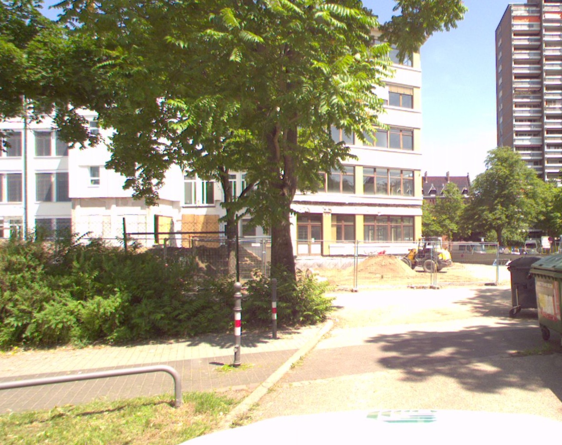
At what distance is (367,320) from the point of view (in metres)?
9.71

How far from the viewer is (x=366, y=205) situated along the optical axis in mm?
37853

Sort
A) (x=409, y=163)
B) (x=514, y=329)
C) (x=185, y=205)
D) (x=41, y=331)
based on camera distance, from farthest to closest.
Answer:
(x=185, y=205) > (x=409, y=163) > (x=41, y=331) > (x=514, y=329)

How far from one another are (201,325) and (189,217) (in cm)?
3608

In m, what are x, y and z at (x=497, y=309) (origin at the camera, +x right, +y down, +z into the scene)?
(5.71, 2.27, 10.54)

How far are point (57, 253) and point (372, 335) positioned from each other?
6056 mm

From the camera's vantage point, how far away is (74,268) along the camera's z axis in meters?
9.44

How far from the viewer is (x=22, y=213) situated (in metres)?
48.4

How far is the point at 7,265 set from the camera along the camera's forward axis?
8389 millimetres

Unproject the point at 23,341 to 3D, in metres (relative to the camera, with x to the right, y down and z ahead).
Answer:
(-4.07, 1.98, 8.62)

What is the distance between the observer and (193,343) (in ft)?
25.8

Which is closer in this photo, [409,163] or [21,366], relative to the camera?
[21,366]

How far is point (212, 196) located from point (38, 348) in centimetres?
4353

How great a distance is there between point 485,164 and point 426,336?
45.8 metres

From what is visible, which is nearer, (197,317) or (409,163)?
(197,317)

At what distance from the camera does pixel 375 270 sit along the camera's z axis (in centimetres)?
2738

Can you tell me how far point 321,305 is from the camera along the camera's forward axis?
30.0 feet

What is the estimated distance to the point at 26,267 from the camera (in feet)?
27.8

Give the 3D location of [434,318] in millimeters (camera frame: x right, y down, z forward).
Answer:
(3585, 2211, 9615)

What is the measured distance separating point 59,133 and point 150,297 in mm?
3377

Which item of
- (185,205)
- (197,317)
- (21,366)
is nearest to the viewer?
(21,366)

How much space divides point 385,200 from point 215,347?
32.7 metres

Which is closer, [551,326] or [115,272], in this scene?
[551,326]
